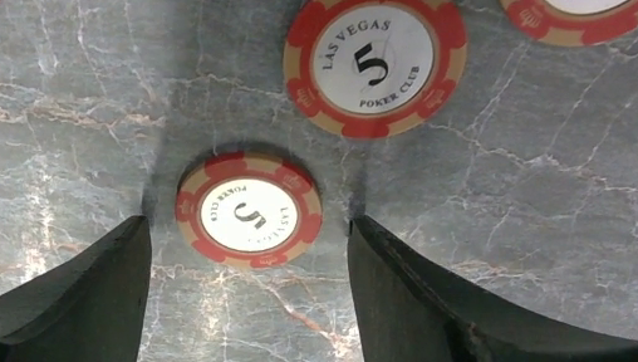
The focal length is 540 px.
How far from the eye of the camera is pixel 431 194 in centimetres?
14.9

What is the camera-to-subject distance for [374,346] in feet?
0.397

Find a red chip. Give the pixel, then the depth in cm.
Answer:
(249, 210), 14.6 cm

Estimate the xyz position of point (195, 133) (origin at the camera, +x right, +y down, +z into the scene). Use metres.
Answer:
(-0.031, -0.012, 0.132)

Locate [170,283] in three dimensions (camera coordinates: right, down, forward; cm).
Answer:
(-4.6, 3.2, 16.5)

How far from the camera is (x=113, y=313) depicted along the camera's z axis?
104 mm

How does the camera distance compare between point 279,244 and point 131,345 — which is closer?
point 131,345

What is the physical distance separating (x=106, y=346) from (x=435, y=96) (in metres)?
0.088

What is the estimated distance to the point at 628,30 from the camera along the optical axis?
12.0 cm

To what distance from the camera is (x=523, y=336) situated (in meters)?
0.073

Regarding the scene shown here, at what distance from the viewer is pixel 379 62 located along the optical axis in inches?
4.76

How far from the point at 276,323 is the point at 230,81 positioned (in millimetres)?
89

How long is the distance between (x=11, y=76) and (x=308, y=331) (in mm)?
119

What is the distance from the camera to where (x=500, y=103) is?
133mm

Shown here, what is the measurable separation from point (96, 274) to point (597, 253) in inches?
5.47

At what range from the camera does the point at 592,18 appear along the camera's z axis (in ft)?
0.387

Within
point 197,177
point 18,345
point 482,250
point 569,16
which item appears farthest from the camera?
point 482,250

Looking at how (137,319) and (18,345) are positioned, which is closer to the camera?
(18,345)
